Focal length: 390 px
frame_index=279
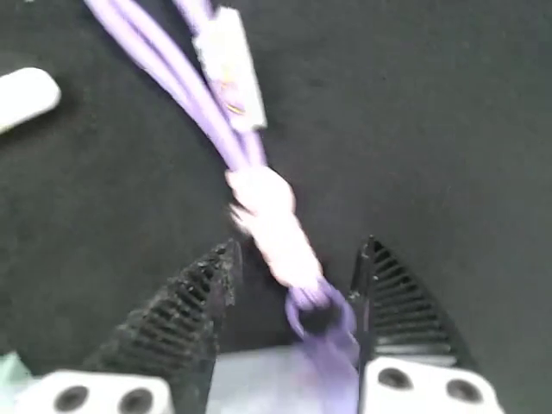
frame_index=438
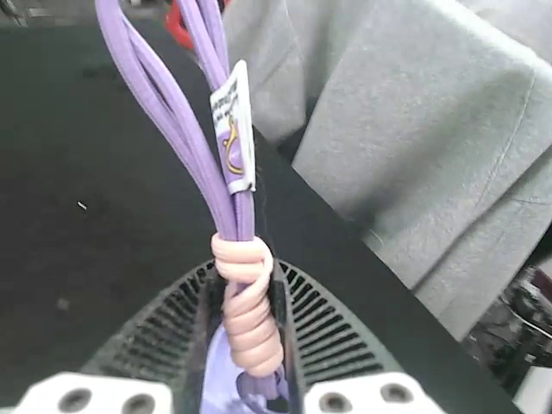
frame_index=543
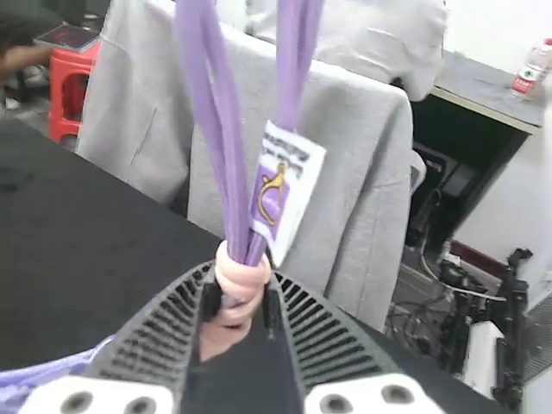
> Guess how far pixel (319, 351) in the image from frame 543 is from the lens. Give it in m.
0.09
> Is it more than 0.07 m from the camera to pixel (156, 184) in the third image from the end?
Yep
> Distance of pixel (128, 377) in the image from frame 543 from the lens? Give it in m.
0.08
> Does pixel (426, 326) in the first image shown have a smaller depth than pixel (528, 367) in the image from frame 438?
Yep
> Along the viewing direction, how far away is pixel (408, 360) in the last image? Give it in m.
0.46
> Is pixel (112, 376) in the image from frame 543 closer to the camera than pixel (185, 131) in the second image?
Yep
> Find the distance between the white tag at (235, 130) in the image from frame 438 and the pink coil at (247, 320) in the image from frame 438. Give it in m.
0.06
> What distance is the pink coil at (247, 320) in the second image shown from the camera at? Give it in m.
0.12
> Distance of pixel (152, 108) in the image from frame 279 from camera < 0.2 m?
Yep
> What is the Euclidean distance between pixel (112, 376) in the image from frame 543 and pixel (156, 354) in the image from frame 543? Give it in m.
0.01
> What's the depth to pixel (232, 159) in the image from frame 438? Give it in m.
0.11
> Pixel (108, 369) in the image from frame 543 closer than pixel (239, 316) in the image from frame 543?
Yep
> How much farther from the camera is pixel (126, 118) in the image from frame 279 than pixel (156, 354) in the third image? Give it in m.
0.05
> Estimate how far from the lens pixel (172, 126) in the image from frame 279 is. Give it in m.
0.14
